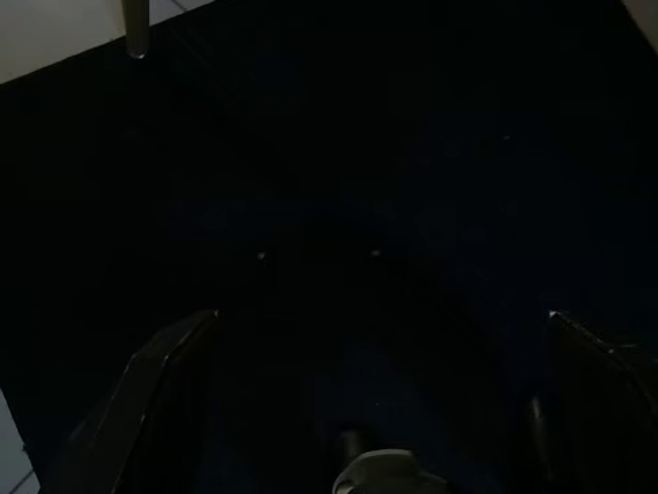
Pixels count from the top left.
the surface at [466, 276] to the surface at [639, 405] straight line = 63.2 centimetres
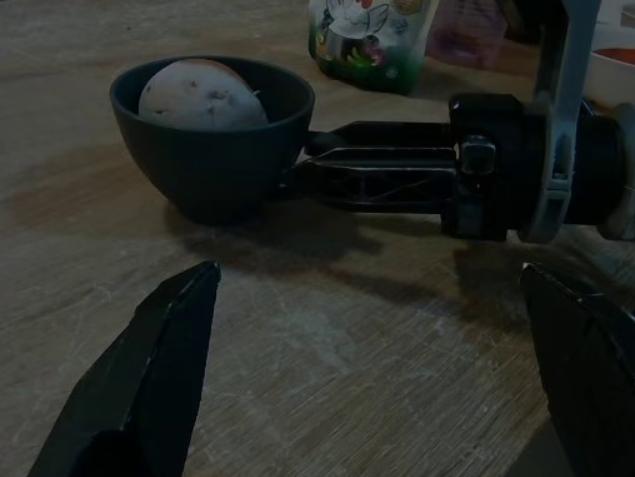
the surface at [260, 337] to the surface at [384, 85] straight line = 30.2 centimetres
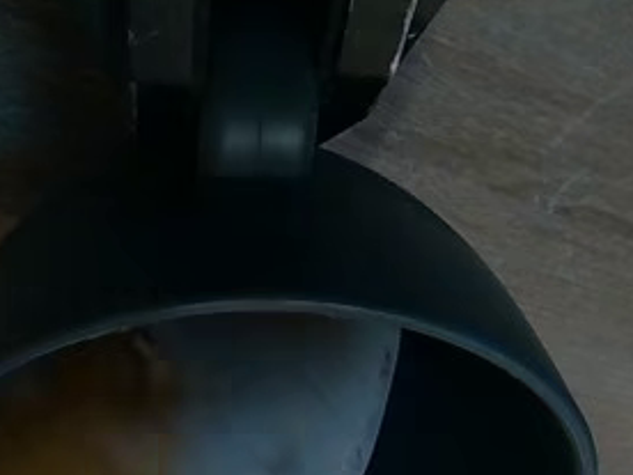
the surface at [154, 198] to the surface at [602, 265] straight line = 14.3 centimetres
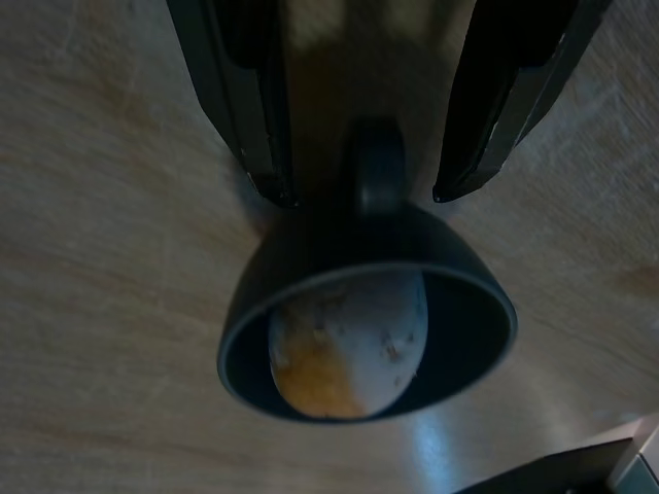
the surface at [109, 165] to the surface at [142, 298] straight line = 7.4 centimetres
